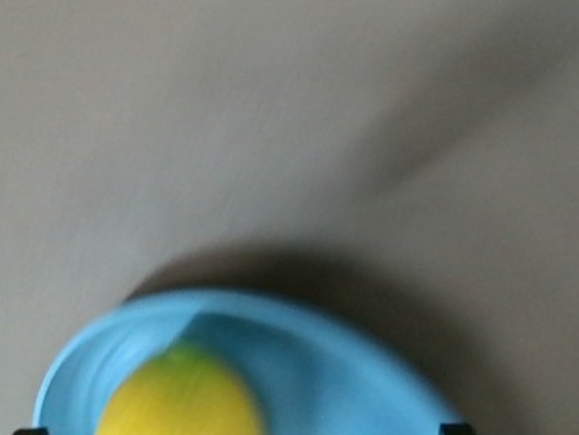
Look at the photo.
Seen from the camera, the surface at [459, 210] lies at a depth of 23 cm.
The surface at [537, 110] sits 21 cm from the camera.
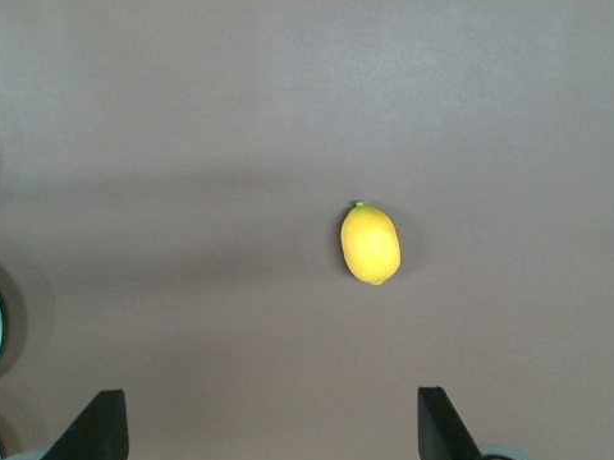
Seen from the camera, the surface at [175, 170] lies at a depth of 57 cm.
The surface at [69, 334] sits 62 cm from the camera.
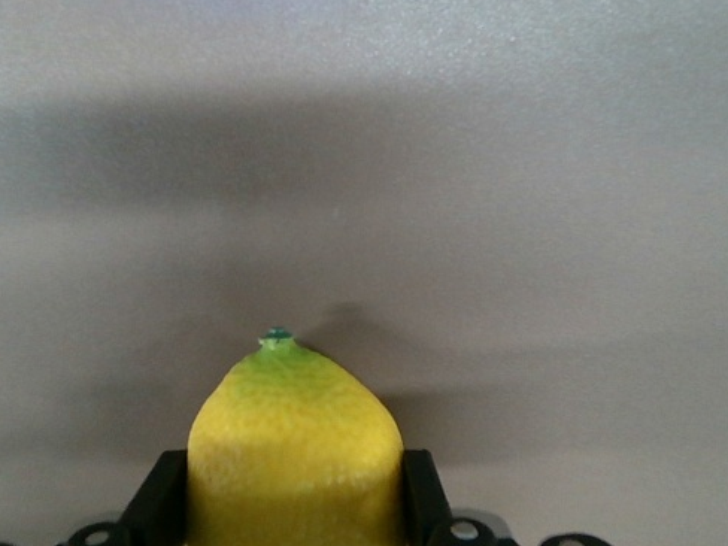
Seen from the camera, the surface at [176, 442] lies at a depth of 18 cm.
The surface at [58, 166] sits 15 cm from the camera.
